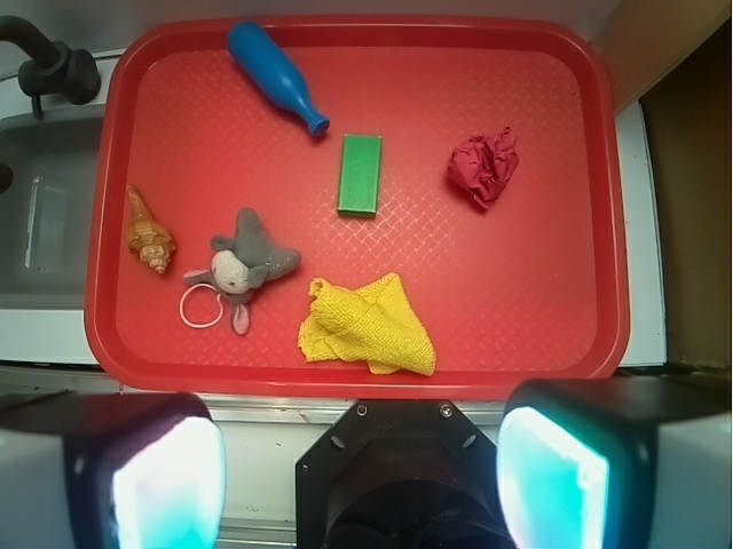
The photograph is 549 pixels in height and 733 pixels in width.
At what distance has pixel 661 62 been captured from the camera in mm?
234

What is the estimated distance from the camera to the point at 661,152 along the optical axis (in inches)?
11.33

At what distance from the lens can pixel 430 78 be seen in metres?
0.309

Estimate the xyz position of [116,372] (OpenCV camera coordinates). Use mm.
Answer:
(-178, 71, 281)

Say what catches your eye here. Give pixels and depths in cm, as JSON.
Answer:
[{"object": "seashell", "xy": [150, 232], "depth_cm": 27.4}, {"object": "grey plush mouse", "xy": [243, 267], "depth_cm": 26.2}, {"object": "green block", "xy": [360, 174], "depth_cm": 28.6}, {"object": "yellow cloth", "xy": [368, 323], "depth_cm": 25.0}, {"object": "blue bottle", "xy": [276, 78], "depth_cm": 28.5}, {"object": "crumpled red paper", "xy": [485, 167], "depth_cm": 27.2}]

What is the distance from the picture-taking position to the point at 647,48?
0.806ft

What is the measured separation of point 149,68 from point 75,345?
24.8cm

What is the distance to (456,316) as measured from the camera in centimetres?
28.8

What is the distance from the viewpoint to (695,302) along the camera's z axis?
26.0cm

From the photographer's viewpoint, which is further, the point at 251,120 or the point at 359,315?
the point at 251,120

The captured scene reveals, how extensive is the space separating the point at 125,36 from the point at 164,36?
0.044 m

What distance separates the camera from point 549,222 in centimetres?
29.3

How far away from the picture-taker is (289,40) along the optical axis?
31.3cm

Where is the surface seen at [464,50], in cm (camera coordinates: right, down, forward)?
(9.9, -19.5, 31.0)

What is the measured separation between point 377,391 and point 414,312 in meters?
0.064

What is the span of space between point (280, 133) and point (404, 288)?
16.3 centimetres
